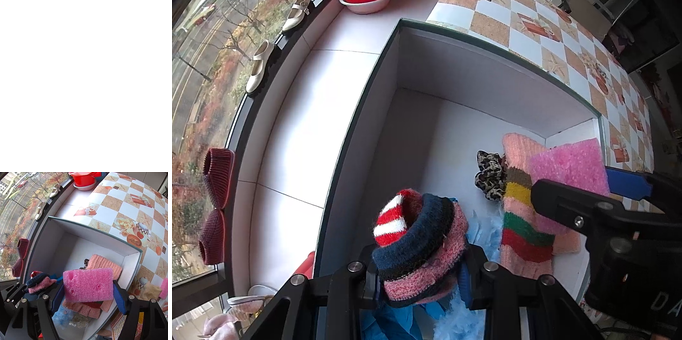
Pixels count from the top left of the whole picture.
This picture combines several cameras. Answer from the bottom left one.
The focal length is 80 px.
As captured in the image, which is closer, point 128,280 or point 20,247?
point 128,280

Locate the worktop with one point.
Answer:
[152, 217]

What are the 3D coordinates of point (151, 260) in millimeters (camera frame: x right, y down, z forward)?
(209, 10, 183)

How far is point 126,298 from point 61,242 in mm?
228

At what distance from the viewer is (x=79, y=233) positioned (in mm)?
193

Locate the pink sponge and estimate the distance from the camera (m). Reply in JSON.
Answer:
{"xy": [88, 285], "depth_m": 0.098}

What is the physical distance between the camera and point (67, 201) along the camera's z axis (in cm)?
91.6

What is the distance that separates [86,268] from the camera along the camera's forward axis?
0.171 metres

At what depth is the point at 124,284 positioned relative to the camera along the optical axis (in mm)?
126

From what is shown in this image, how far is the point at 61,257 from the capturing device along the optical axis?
23.8cm

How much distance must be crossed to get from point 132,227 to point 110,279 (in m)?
0.202

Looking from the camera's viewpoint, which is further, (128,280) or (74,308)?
(74,308)

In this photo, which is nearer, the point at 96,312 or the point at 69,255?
the point at 96,312

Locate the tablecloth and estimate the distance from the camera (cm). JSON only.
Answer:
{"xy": [133, 204], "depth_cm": 20.6}

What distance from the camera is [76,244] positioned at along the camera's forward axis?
0.761 ft

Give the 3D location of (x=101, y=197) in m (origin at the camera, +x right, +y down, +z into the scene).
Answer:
(0.059, -0.221, 0.233)

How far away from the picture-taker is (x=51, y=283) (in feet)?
0.469

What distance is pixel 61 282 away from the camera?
103 millimetres

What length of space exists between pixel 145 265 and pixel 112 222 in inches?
6.49

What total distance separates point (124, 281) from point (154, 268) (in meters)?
0.156
